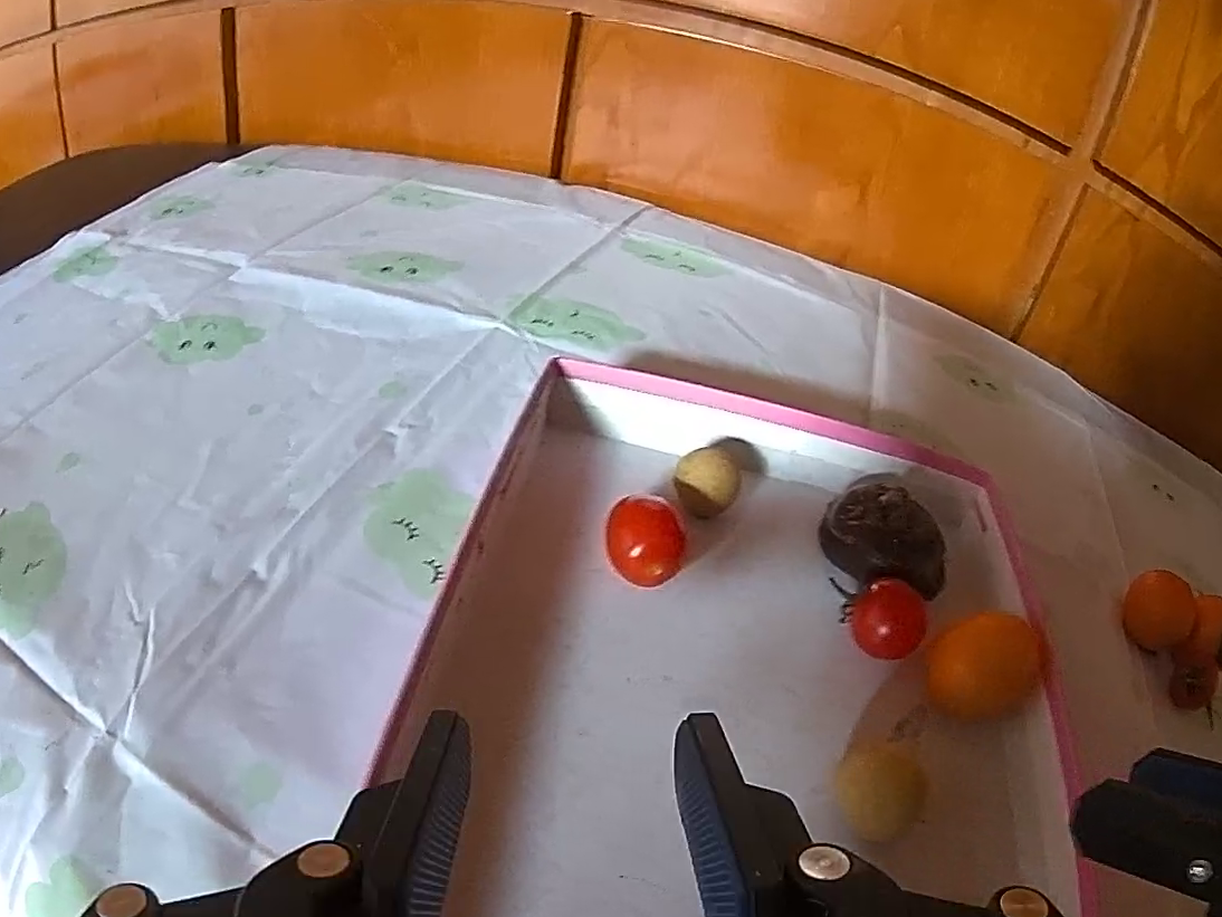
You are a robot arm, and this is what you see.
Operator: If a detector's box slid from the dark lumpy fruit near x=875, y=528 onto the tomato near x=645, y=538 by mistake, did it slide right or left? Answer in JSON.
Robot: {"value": "left"}
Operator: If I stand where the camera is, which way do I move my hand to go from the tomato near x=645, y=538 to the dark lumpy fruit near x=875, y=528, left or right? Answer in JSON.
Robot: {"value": "right"}
